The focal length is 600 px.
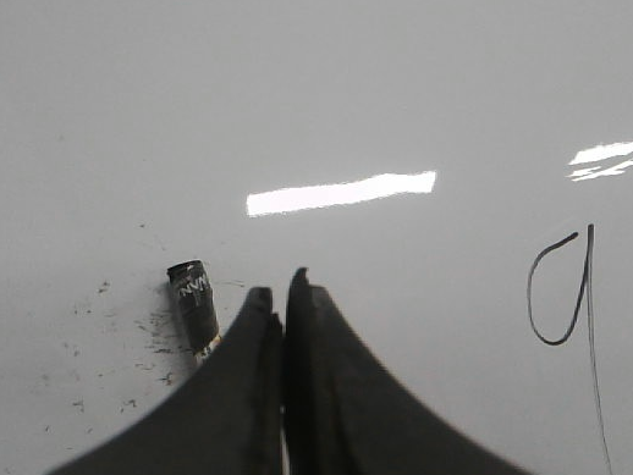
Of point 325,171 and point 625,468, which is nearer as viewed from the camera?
point 325,171

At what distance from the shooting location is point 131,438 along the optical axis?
67 mm

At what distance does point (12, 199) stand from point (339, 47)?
0.213m

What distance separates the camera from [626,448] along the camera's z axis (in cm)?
40.4

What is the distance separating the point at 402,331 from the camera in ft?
1.267

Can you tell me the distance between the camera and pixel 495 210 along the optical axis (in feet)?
1.300

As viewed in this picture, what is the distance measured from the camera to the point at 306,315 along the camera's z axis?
10.6 centimetres

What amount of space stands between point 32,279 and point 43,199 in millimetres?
46

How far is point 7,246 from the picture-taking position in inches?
13.30

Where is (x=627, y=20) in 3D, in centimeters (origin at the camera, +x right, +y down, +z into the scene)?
(20.7, -14.5, 40.3)

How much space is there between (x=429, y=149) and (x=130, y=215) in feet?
0.626

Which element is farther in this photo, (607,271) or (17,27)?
(607,271)

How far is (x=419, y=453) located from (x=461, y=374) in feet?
1.117

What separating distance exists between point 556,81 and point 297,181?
18.5 cm

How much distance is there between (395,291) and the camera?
15.17 inches

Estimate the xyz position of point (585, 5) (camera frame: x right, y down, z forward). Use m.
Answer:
(0.178, -0.154, 0.397)

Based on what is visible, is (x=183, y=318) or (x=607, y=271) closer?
(x=183, y=318)

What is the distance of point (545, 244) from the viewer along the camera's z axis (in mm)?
401

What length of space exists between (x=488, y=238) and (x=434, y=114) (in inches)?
3.46

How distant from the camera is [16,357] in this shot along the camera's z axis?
34.1 centimetres

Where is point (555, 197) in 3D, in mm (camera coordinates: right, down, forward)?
(157, -27, 402)
